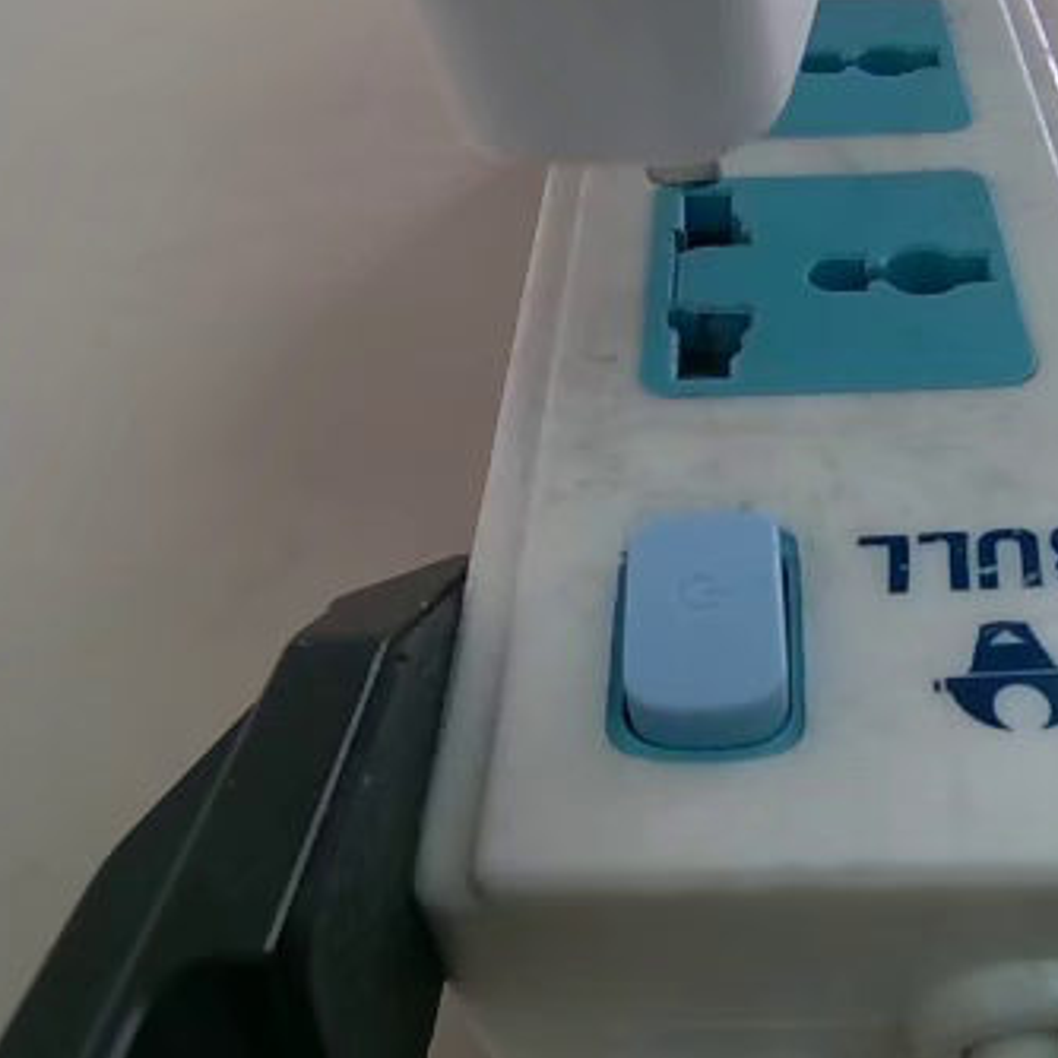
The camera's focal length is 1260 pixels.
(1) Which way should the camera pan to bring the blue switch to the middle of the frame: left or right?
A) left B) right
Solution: B
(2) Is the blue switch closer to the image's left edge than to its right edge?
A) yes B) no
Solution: B
